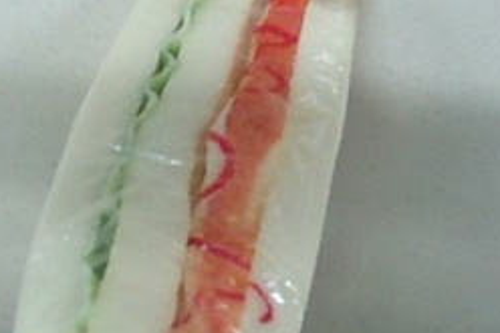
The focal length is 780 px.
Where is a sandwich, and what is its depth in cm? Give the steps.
Position in the image: (172, 261)
Edges: (30, 255), (301, 326)
Apparent size = √((301 − 30)² + (326 − 255)²) = 280 px
Physical size ≈ 4.4 cm
Depth = focal length × physical size ÷ apparent size = 780 × 4.4 ÷ 280 = 12.3 cm
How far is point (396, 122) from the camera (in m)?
0.199
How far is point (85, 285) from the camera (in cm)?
11.9
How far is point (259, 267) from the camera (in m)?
0.124
